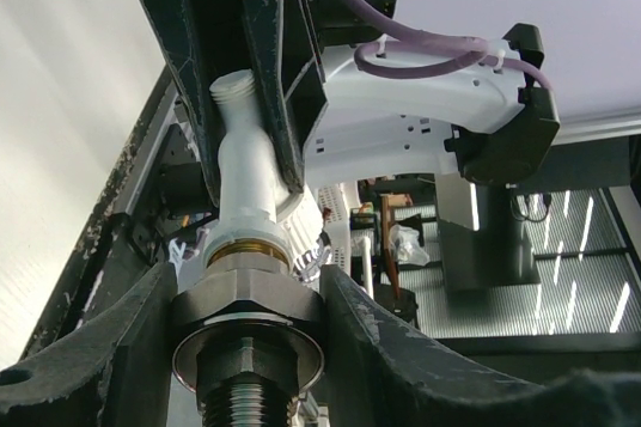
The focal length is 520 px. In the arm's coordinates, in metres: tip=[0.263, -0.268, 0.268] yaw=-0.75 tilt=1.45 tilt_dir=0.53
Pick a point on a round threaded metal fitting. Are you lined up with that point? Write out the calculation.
Round threaded metal fitting: at (245, 408)
Where the gripper would land if it went straight down: (249, 268)
Error right in the image ≈ -0.028 m
Error up in the image ≈ -0.038 m
Image right, in the arm's axes = (cos(yaw), sin(yaw)) = (cos(-0.75), sin(-0.75)) = (0.732, -0.682)
Image up, in the arm's axes = (-sin(yaw), cos(yaw)) = (0.682, 0.732)
Move = error right × image right + error up × image up = -0.028 × (0.732, -0.682) + (-0.038) × (0.682, 0.732) = (-0.046, -0.009) m
Target = tip + move = (0.263, -0.268) + (-0.046, -0.009) = (0.217, -0.277) m
Length of the move = √((-0.046)² + (-0.009)²) = 0.047 m
Lined up (within 0.02 m)? 0.047 ≥ 0.02, so no
